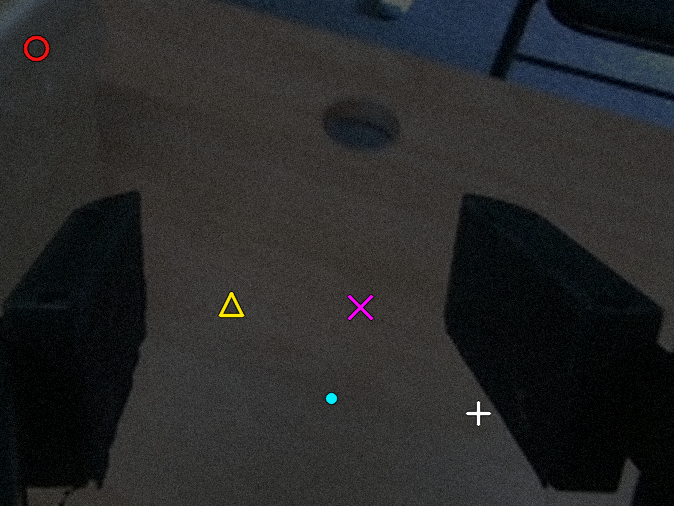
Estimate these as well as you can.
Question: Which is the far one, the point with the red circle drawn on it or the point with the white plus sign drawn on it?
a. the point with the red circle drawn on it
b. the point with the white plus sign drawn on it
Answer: b. the point with the white plus sign drawn on it

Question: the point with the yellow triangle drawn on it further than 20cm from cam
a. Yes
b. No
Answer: a. Yes

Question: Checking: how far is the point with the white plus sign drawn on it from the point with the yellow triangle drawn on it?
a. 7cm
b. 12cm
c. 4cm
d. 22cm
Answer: b. 12cm

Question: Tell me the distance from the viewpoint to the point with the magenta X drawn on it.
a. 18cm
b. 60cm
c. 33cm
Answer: c. 33cm

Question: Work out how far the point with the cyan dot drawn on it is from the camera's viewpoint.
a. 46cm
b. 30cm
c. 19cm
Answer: b. 30cm

